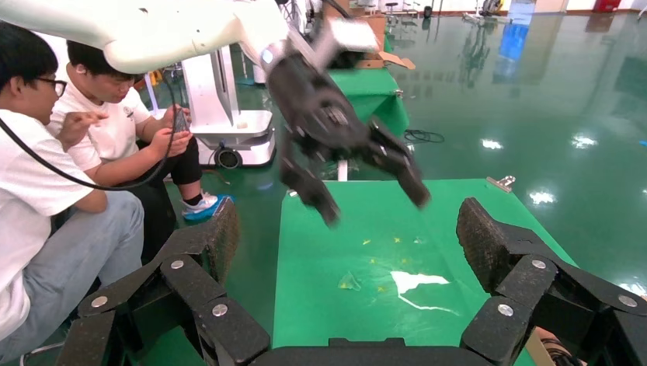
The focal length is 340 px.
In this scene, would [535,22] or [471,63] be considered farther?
[535,22]

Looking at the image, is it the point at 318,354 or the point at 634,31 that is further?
the point at 634,31

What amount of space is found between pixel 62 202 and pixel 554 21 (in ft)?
22.375

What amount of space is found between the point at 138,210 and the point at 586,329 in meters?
1.185

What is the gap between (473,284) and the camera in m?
0.621

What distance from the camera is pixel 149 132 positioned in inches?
53.69

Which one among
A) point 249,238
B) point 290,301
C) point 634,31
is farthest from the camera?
point 634,31

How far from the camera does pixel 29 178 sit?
73.9 centimetres

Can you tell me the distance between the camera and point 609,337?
0.270ft

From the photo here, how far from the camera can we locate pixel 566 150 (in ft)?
8.051

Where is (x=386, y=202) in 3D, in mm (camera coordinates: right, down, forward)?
(155, 48, 833)

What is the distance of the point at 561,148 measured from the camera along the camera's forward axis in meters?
2.483

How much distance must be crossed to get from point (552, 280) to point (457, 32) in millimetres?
5871

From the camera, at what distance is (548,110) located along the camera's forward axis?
3050mm

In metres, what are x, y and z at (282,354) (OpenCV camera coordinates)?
(-0.008, 0.035, 0.068)

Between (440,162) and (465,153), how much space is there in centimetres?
24.7

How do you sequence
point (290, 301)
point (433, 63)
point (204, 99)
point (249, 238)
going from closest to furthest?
point (290, 301) < point (249, 238) < point (204, 99) < point (433, 63)

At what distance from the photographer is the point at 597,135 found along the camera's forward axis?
265.8 centimetres

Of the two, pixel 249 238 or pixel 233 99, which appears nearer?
pixel 249 238

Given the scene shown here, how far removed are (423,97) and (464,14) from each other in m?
2.850

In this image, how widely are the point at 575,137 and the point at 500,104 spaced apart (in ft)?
2.377

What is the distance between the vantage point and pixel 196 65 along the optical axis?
6.735ft

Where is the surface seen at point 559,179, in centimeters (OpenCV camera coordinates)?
(151.8, -2.5, 215.6)
